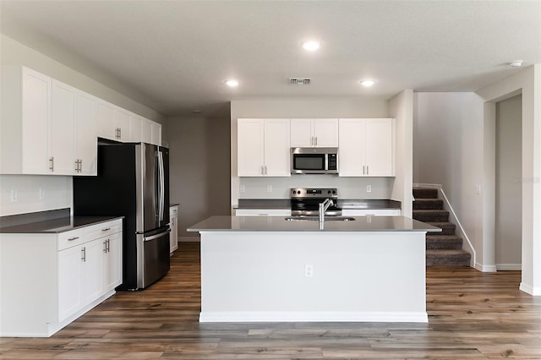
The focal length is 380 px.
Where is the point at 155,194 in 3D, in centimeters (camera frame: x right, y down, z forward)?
(-142, 18, 467)

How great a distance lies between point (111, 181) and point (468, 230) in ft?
16.7

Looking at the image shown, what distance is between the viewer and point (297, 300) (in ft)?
11.2

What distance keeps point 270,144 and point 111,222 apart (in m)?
2.66

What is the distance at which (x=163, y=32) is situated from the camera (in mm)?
3221

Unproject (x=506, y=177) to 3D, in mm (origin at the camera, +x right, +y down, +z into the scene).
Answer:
(3322, -42, 5305)

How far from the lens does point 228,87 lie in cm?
520

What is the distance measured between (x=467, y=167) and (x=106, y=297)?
5.26 metres

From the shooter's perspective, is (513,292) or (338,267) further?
(513,292)

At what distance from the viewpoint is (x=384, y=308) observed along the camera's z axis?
11.2 ft

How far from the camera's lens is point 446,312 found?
11.9ft

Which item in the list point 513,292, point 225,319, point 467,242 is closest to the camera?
point 225,319

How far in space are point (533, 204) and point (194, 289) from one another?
157 inches

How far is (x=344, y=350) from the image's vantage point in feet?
9.26

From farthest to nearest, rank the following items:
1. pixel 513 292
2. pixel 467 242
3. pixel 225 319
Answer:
pixel 467 242 → pixel 513 292 → pixel 225 319

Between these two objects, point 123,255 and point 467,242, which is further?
point 467,242

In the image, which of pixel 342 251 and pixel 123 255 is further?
pixel 123 255

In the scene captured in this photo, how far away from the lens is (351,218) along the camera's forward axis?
13.1 feet

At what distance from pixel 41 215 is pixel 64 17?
194 cm

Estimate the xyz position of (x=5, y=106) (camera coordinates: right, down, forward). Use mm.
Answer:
(-2177, -601, 3100)

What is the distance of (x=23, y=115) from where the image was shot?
123 inches

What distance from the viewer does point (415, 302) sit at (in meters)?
3.40

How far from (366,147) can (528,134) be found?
2.13 m
